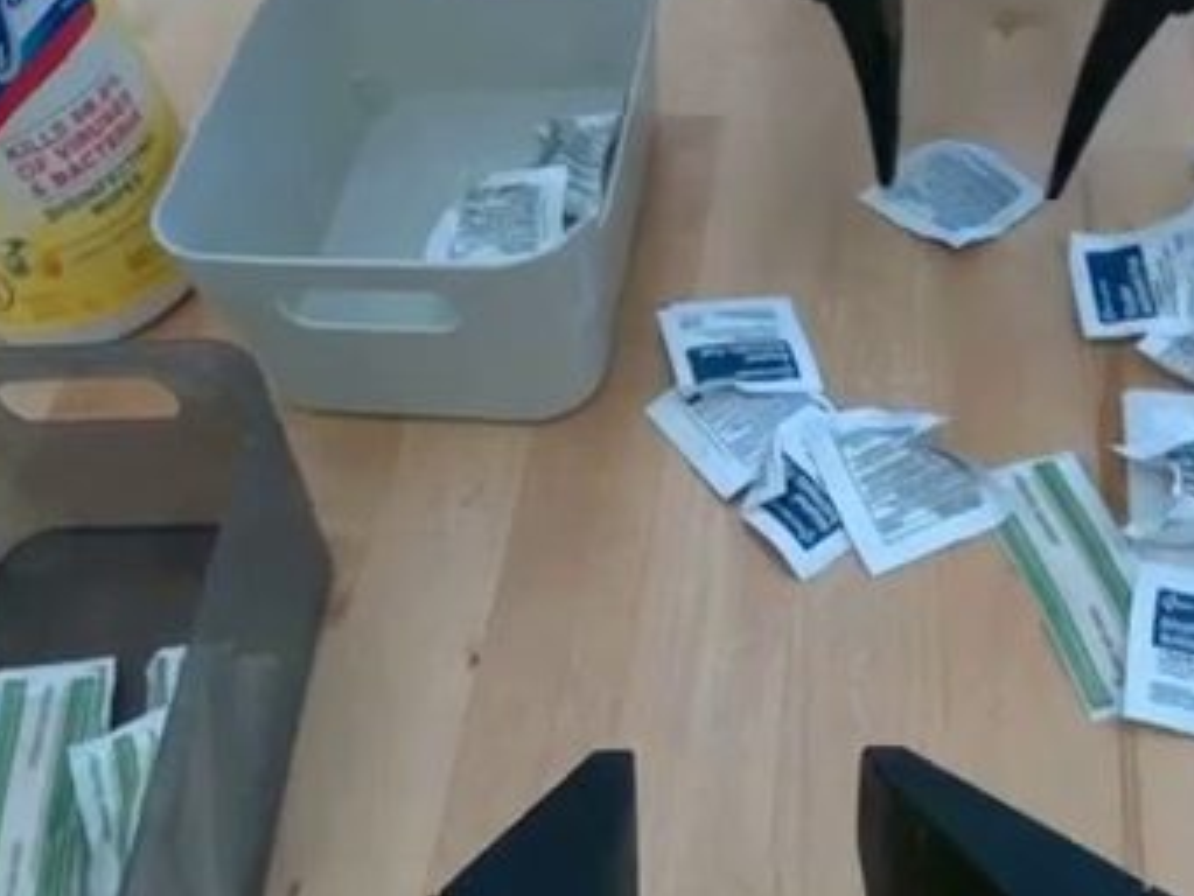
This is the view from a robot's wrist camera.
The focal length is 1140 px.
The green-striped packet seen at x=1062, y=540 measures 3 cm across.
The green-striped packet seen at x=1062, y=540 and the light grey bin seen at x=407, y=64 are 33 cm apart.
